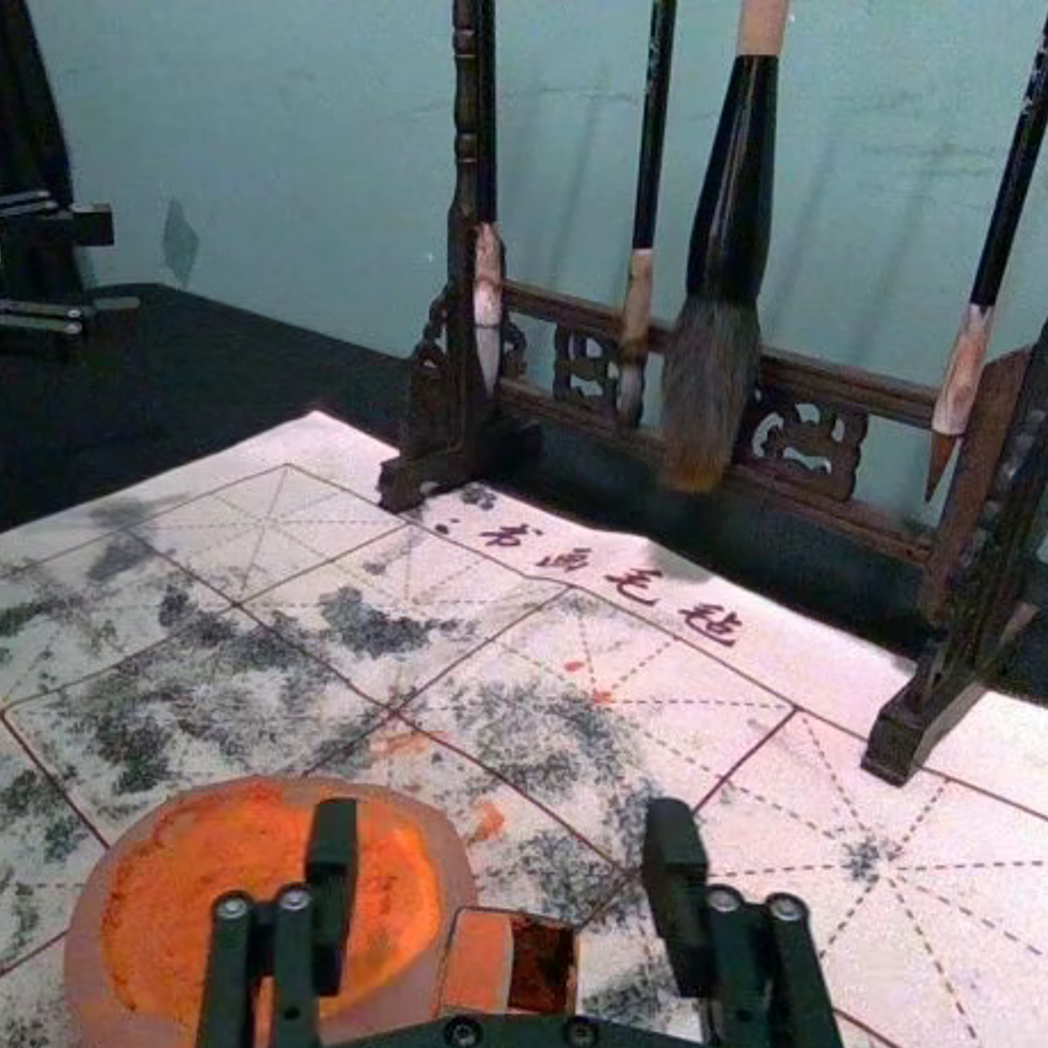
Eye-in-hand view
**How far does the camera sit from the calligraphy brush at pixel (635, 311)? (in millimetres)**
335 millimeters

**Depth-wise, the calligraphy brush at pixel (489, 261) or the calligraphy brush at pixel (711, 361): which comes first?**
the calligraphy brush at pixel (711, 361)

